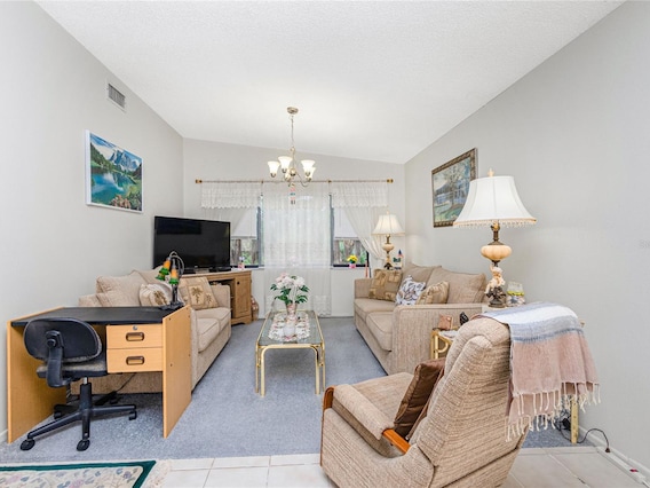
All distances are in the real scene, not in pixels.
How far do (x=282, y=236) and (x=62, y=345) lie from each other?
340 cm

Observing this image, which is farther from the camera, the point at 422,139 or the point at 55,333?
the point at 422,139

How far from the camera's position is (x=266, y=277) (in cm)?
497

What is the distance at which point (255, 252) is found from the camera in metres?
5.11

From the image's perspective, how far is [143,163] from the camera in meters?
3.59

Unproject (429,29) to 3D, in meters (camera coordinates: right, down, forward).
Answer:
(0.68, -1.40, 2.07)

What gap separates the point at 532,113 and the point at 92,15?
3.32 m

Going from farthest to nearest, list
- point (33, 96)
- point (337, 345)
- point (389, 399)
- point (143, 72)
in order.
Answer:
point (337, 345) > point (143, 72) > point (33, 96) > point (389, 399)

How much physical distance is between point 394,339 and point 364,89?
2.26m

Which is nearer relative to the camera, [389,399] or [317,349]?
[389,399]

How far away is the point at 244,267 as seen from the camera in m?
5.02

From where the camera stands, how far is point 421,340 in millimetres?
2615

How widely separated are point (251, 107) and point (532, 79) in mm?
2688

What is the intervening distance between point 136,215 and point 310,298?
2734mm

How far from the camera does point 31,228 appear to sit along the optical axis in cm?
209

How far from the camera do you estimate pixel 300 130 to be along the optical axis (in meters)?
4.15

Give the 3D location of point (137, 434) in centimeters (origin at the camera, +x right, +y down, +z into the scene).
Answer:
(-120, 122, 197)

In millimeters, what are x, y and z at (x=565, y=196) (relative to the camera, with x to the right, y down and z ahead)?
(1604, -317, 2159)

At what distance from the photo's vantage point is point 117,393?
245 centimetres

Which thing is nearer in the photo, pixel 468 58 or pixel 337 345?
pixel 468 58

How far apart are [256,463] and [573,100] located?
2.94 metres

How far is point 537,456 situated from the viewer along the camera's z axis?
6.04 ft

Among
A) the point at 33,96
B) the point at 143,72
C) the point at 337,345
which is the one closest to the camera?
the point at 33,96
